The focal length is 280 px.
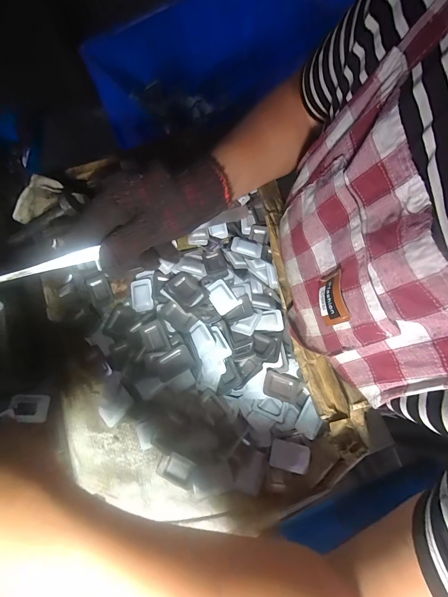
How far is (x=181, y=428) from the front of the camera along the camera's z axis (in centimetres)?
28.3

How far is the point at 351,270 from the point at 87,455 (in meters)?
0.31

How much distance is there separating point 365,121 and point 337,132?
33mm

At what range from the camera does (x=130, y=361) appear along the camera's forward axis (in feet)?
1.03

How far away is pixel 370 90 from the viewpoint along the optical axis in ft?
0.70

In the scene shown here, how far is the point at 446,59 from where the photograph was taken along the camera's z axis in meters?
0.17

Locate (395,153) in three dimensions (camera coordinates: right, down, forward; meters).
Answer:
(0.117, -0.099, 0.191)

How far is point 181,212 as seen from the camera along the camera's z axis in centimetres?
25.5

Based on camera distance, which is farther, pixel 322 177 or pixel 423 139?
pixel 322 177

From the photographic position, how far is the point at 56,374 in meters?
0.30

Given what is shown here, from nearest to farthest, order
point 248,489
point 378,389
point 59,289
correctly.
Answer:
point 378,389 < point 248,489 < point 59,289

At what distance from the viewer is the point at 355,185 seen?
0.726 feet

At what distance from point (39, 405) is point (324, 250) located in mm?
318

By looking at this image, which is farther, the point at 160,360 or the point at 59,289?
the point at 59,289

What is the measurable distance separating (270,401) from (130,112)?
0.79 metres

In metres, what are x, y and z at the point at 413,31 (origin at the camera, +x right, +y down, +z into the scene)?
(0.125, -0.176, 0.184)

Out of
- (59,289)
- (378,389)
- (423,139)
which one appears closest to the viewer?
(423,139)

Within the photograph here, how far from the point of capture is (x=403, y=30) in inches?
7.61

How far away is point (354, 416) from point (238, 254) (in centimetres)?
22.3

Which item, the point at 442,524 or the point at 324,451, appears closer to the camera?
the point at 442,524

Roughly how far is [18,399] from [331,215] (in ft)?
1.15

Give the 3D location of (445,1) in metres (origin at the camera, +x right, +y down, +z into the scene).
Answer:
(0.133, -0.179, 0.168)

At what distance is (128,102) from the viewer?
702 millimetres
